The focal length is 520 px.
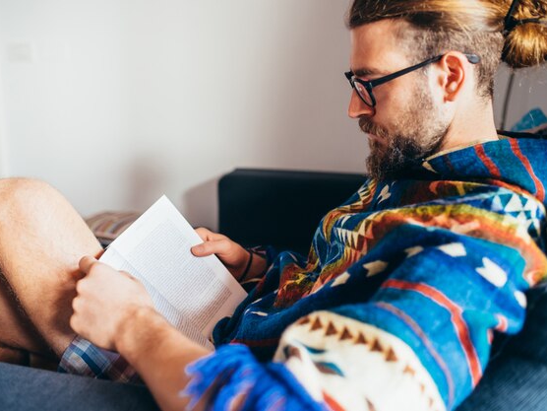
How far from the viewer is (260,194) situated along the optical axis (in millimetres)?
1478

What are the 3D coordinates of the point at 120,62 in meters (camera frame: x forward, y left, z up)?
(2.00, 0.59, 0.55)

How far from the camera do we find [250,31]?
183 centimetres

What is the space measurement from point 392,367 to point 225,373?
0.16 meters

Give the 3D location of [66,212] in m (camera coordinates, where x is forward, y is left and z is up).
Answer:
(0.88, 0.35, -0.01)

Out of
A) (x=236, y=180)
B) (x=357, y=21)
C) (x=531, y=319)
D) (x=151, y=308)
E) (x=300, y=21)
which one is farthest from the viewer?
(x=300, y=21)

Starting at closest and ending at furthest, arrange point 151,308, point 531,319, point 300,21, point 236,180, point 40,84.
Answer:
point 531,319, point 151,308, point 236,180, point 300,21, point 40,84

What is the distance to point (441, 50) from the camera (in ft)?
2.69

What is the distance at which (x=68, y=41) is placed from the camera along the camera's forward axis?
205 centimetres

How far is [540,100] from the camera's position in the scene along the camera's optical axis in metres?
1.32

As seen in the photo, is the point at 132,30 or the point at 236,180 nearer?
the point at 236,180

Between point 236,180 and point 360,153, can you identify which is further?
point 360,153

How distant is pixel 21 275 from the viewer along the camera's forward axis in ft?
2.68

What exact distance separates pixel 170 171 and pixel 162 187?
0.08 m

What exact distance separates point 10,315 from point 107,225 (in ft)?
2.21

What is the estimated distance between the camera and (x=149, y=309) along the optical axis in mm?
693

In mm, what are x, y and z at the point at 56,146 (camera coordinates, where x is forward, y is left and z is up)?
(2184, 919, 250)

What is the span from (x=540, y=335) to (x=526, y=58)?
53 cm

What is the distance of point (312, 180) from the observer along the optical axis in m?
1.44

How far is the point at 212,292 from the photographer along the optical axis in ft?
3.23

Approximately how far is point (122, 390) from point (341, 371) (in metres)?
0.26

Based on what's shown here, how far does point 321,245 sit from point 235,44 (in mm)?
1120

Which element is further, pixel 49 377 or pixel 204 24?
pixel 204 24
